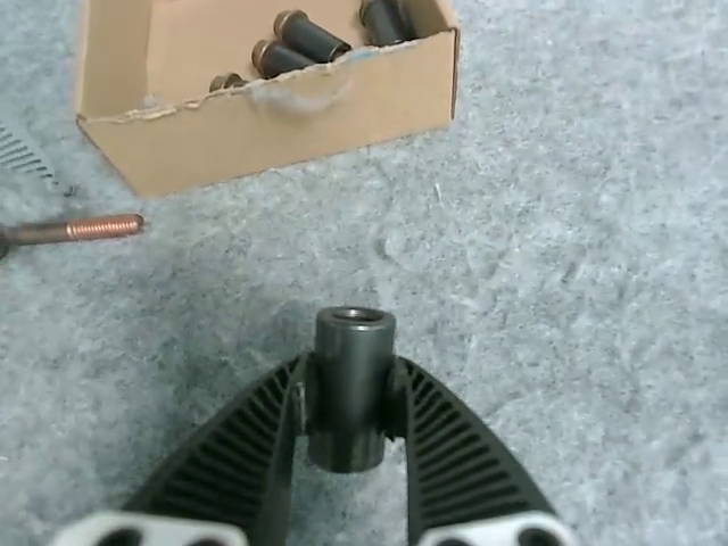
Give the depth of the spot at pixel <191, 480> relative to the camera. Answer in a sentence.
=> It's about 8.4 centimetres away.
Which object, the spot at pixel <686, 527> or the spot at pixel <557, 245>, has more distance to the camera? Tell me briefly.
=> Looks like the spot at pixel <557, 245>.
Can you estimate how far the spot at pixel <191, 480> is from the spot at pixel <625, 239>? Tell me briefly.
=> roughly 17.7 centimetres
what is distance of the spot at pixel <243, 471> to the camera
Tell me briefly.
=> Roughly 8.8 centimetres from the viewpoint.
Depth of the spot at pixel <708, 87> from the viewer? Tell me briefly.
=> Approximately 23.4 centimetres.
